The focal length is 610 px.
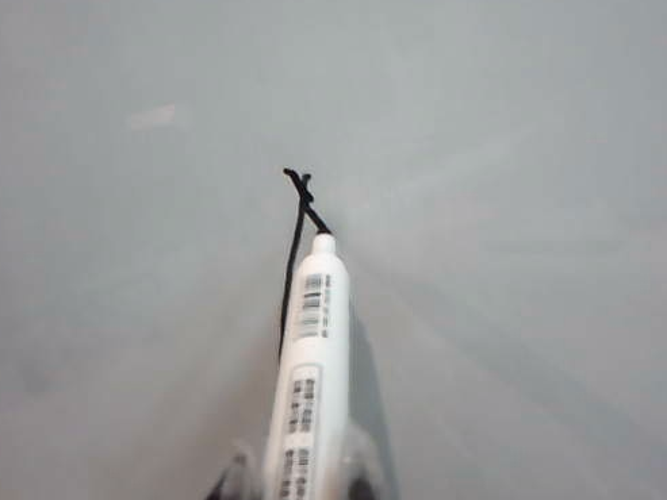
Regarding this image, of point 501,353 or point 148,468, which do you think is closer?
point 501,353

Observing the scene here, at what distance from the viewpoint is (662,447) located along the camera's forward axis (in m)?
0.179

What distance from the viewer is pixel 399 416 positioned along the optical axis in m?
0.214

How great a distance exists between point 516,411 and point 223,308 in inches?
4.31

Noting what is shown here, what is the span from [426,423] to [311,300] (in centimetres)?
9.3

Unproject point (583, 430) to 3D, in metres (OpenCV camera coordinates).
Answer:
(0.076, 0.054, 0.186)

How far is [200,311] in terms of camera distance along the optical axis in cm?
23.7

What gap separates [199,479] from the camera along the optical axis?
0.920ft

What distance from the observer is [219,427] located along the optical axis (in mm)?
260

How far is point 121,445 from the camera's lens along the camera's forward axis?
29.4cm

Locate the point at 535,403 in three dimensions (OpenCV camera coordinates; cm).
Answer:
(6.2, 4.7, 19.0)

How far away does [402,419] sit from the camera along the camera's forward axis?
21.4 cm

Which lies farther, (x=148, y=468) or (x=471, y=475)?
(x=148, y=468)

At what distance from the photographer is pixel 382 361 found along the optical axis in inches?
8.22

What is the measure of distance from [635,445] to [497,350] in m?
0.047

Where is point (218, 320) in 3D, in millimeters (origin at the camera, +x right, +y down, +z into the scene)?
(-43, 27, 236)

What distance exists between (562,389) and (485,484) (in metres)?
0.048

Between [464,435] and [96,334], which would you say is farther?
[96,334]

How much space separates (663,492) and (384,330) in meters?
0.095

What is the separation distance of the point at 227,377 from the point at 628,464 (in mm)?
144

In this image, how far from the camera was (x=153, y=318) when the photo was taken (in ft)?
0.813
